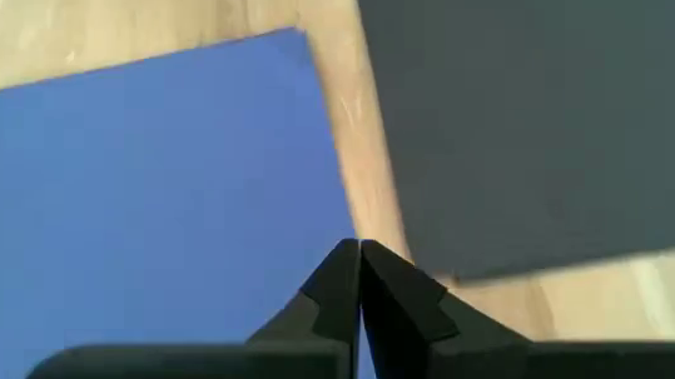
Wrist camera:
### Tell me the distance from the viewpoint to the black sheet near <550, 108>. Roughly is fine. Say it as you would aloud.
Seven inches

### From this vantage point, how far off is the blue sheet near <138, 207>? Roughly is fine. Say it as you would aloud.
Seven inches

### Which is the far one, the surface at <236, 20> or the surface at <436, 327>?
The surface at <236, 20>

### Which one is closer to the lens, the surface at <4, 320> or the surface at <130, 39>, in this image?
The surface at <4, 320>

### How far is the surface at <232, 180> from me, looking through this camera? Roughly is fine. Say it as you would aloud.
Seven inches

